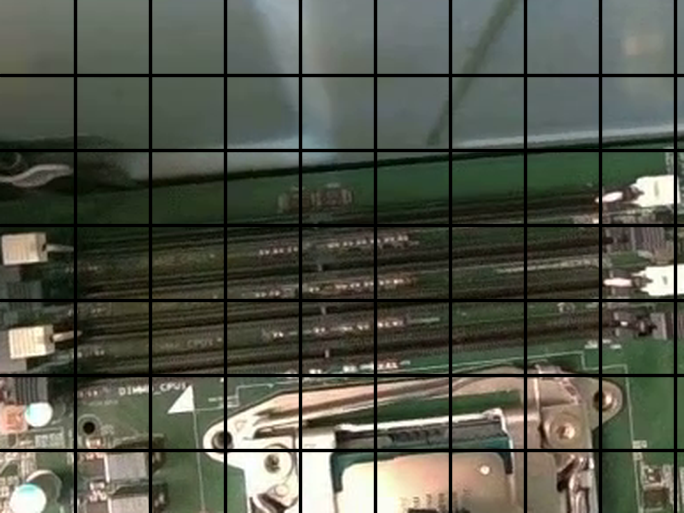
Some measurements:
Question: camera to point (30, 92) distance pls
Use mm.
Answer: 110 millimetres

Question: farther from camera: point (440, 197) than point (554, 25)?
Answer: yes

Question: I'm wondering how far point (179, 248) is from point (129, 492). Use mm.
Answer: 58 millimetres

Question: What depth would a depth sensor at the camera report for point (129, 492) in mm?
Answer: 167 millimetres

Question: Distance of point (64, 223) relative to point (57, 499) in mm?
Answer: 67 millimetres

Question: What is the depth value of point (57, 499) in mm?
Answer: 173 millimetres

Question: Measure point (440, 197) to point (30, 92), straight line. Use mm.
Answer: 96 millimetres

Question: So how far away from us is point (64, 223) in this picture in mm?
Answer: 175 millimetres

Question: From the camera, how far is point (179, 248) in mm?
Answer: 172 millimetres

